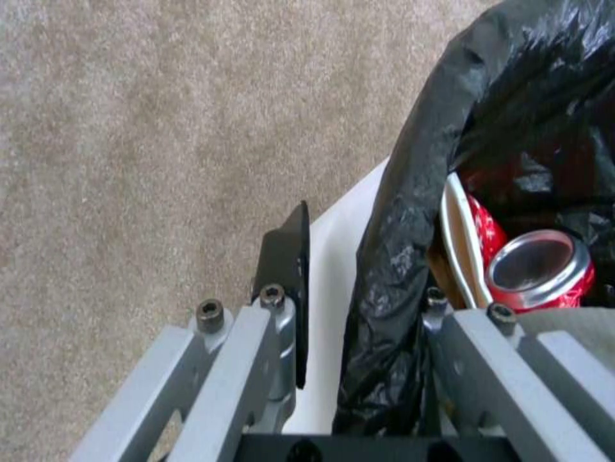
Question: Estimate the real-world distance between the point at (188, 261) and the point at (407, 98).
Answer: 31.7 cm

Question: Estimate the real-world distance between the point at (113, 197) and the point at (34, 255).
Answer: 6.6 cm

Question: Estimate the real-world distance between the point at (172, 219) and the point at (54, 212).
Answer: 9.0 cm

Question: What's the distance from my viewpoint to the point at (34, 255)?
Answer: 24.8 cm

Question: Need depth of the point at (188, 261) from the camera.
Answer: 29.3 cm

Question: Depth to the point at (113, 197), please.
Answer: 27.3 cm

